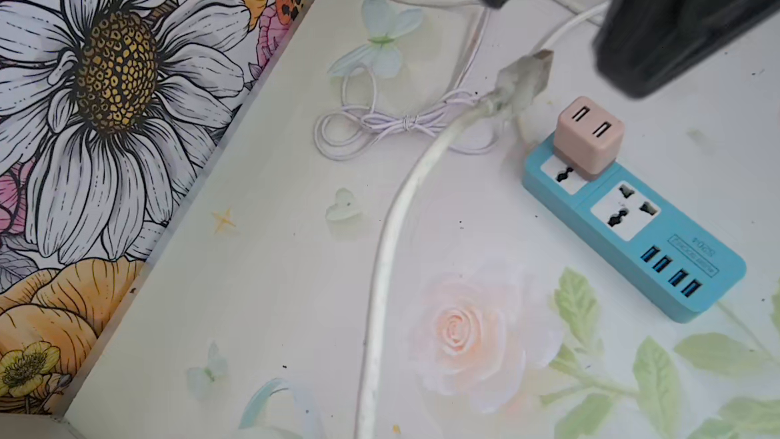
Prompt: What gripper opening do I need for the pinkish-beige USB wall adapter? A rough figure will do.
Response: Approximately 47 millimeters

Prompt: What's the 3D distance the blue power strip @ column 651, row 242 to the pinkish-beige USB wall adapter @ column 589, row 131? A rough figure will do.
Response: Approximately 87 millimeters

